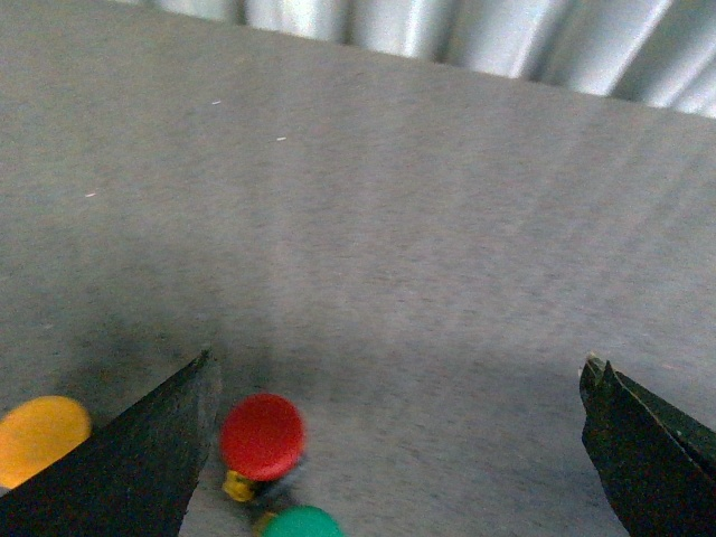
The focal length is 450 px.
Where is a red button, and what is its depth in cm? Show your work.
Position in the image: (261, 435)
Endpoints: (262, 394), (262, 481)
Apparent size = 481 - 394 = 87 px
Actual size ≈ 3.7 cm
Distance = focal length × actual size / apparent size = 450 × 3.7 / 87 = 19.1 cm
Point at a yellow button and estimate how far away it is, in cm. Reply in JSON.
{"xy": [41, 435], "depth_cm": 18.6}
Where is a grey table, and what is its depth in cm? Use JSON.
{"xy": [392, 225], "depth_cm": 38.3}
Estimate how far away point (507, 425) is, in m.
0.287
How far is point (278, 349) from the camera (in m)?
0.299
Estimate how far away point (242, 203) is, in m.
0.375
